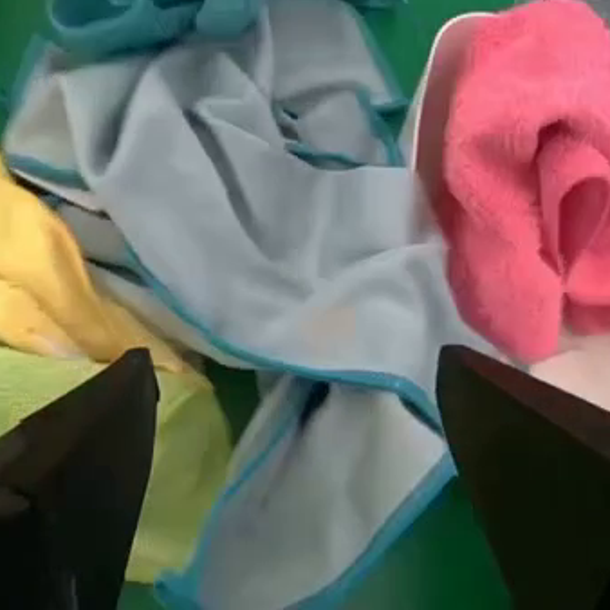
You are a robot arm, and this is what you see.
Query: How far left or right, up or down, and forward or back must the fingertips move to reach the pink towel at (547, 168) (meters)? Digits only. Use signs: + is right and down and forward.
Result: 0.108, -0.018, 0.128
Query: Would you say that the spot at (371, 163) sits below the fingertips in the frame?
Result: nope
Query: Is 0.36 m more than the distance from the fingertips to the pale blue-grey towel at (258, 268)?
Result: yep
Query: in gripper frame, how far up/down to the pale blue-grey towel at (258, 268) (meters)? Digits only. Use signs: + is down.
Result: 0.034
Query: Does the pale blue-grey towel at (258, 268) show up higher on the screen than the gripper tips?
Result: yep
